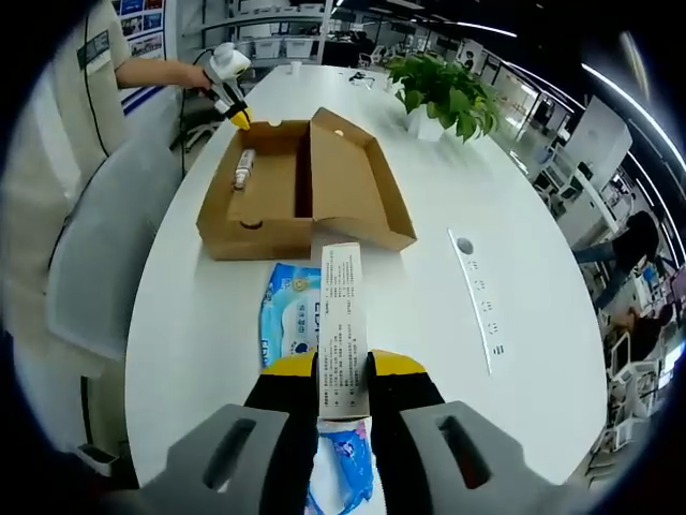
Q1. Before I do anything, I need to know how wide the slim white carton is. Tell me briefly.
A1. Just about 26 mm.

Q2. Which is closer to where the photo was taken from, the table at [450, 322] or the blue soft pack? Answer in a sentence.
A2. That would be the blue soft pack.

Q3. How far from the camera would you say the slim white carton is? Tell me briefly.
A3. Roughly 123 mm.

